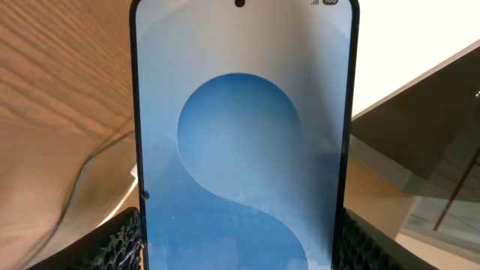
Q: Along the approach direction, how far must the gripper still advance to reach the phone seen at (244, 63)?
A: around 1.4 centimeters
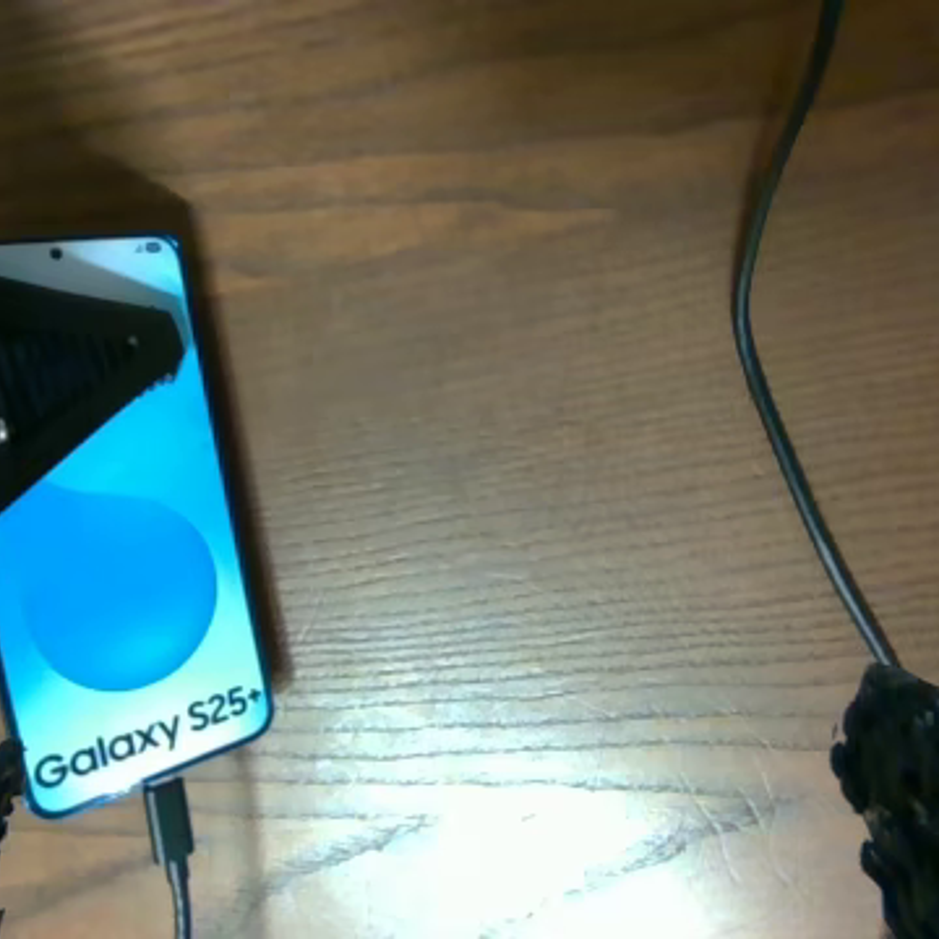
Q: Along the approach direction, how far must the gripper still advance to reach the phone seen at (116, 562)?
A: around 14.1 centimeters
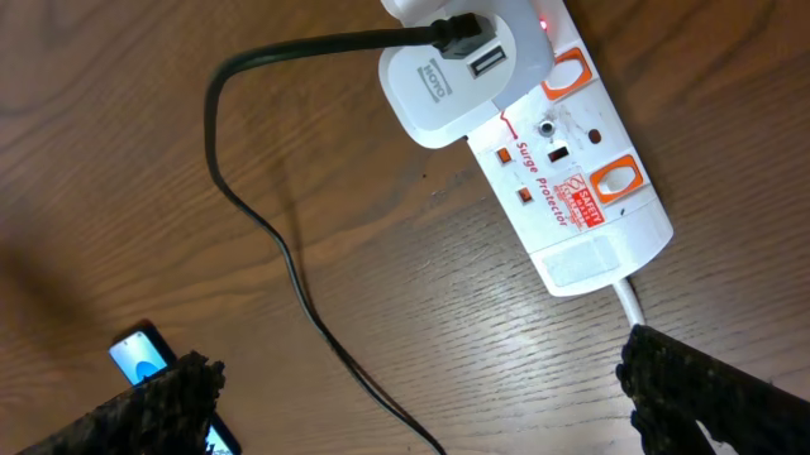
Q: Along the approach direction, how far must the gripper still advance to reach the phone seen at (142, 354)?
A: around 22.6 centimeters
